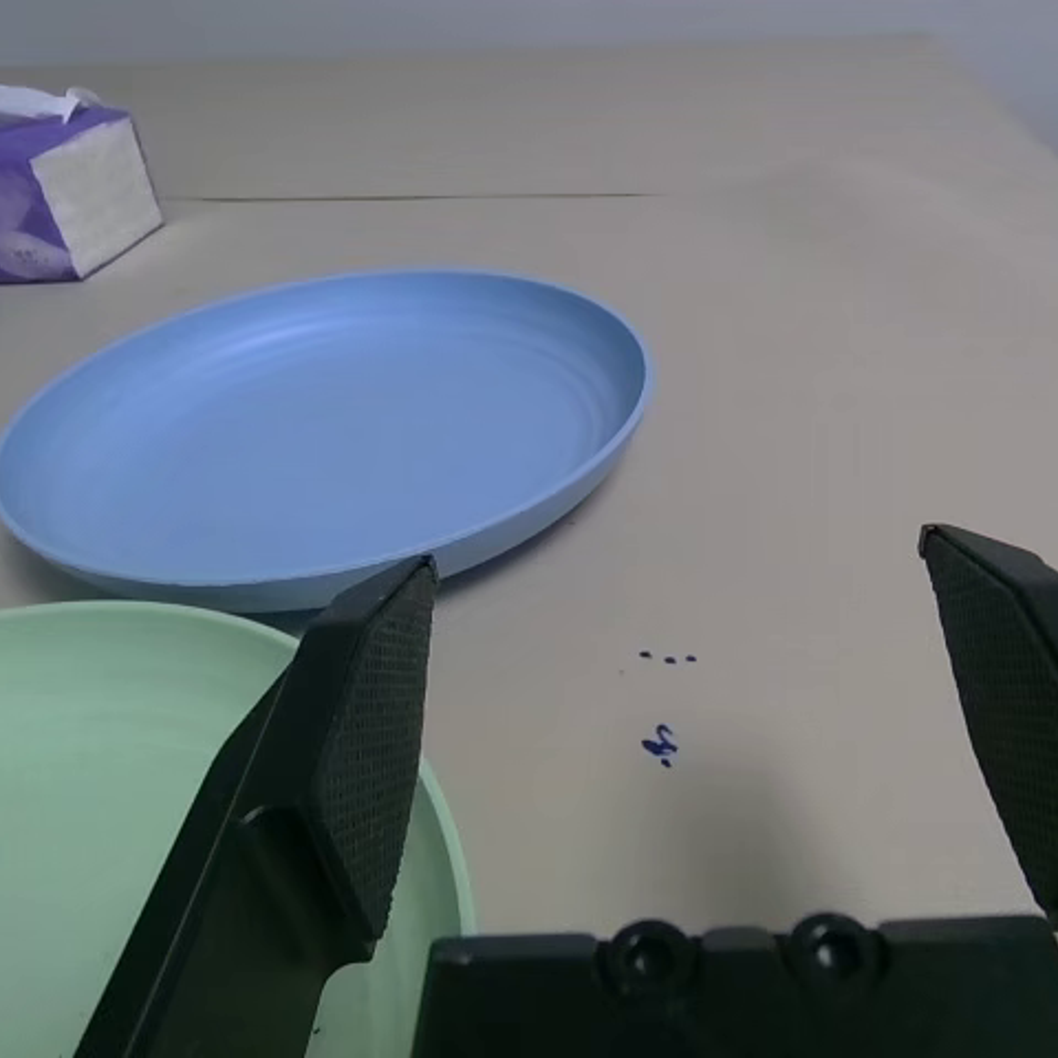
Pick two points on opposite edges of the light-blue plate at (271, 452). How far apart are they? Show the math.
Physical span ≈ 19.4 cm
Opposite edges: (4, 517), (648, 361)
Span in pixels = √((648 - 4)² + (517 - 361)²) = 663 px
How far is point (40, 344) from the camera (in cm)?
36.8
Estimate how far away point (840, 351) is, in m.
0.346
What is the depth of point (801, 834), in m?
0.173
